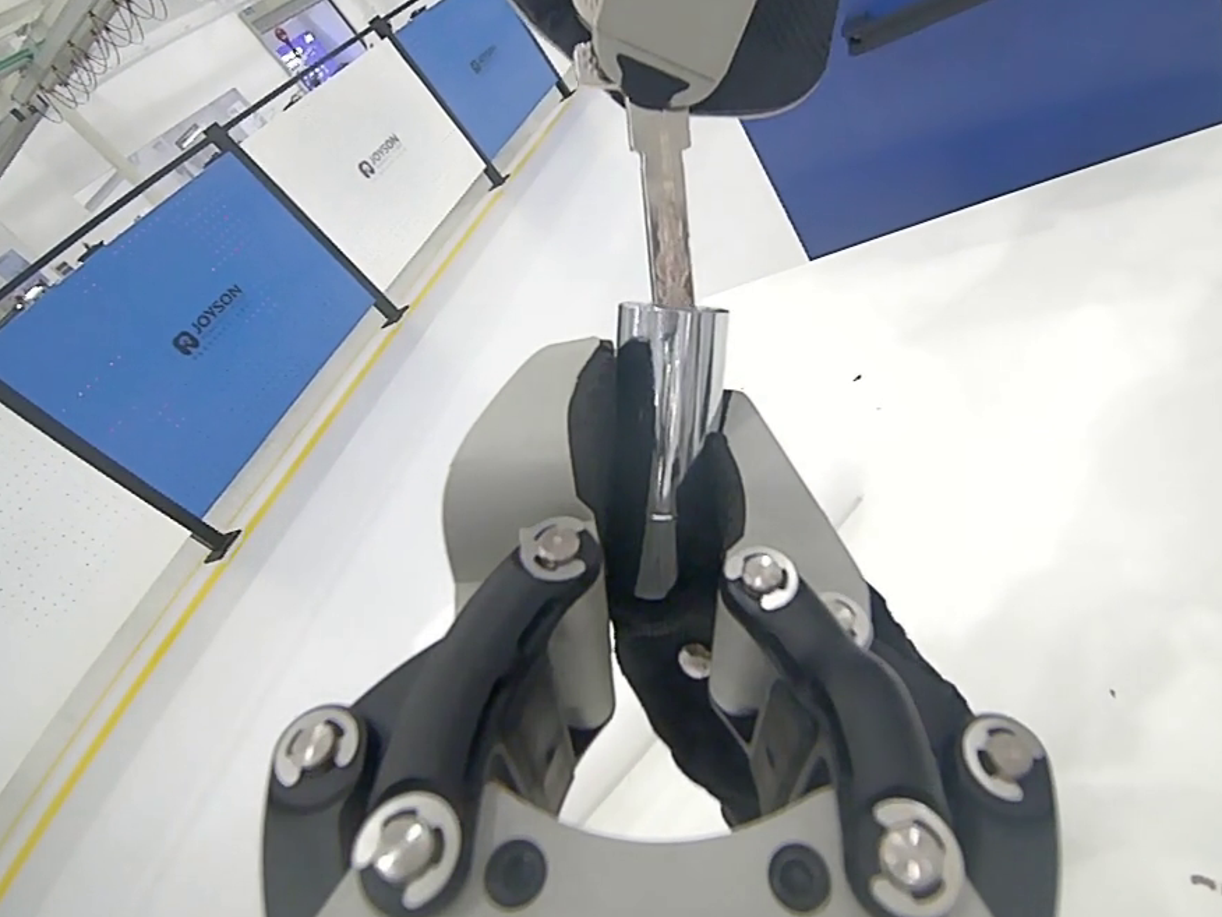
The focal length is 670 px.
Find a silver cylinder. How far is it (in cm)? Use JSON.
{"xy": [684, 339], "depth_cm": 10.6}
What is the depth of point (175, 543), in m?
2.559
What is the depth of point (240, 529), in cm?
268.8
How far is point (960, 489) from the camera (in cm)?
40.6
